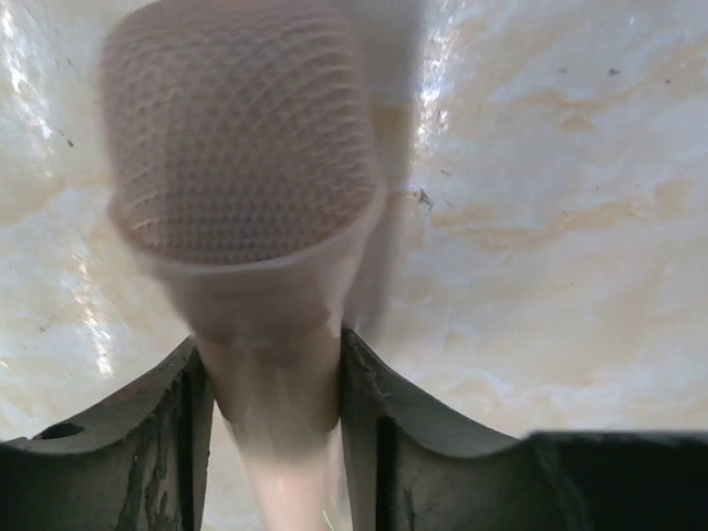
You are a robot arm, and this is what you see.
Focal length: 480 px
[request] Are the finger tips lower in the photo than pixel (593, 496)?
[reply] No.
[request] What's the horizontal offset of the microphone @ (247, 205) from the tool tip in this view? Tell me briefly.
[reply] For the microphone @ (247, 205): 0.5 centimeters to the left.
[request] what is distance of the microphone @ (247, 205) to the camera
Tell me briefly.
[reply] Close to 10.0 centimeters.
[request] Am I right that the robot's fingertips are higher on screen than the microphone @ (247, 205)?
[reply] No.
